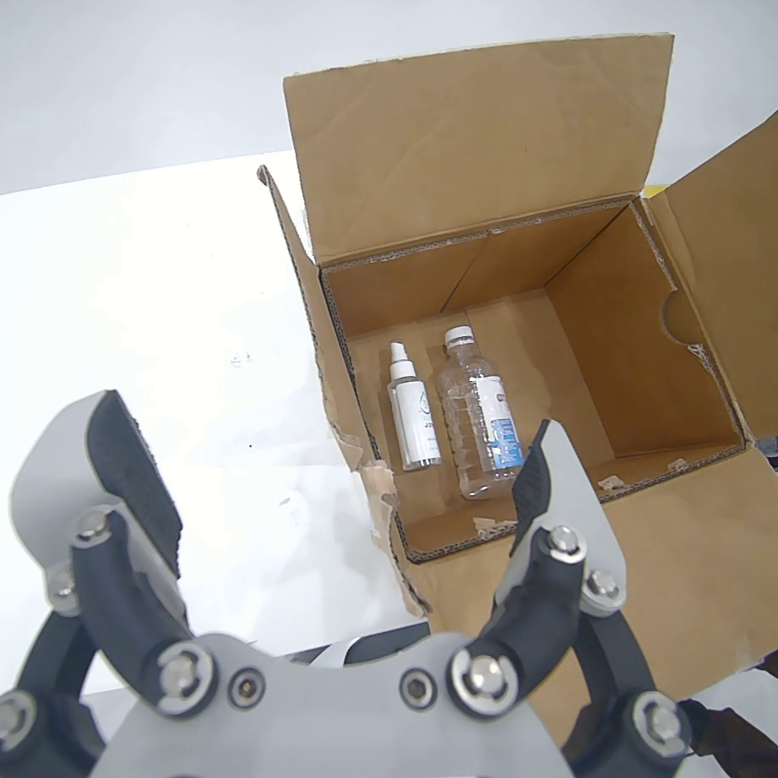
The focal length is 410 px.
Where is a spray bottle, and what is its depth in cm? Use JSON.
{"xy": [412, 420], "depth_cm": 41.5}
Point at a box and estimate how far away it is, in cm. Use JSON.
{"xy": [658, 545], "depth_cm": 26.6}
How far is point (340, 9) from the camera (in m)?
1.400
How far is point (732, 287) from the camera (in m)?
0.305
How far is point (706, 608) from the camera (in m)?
0.239
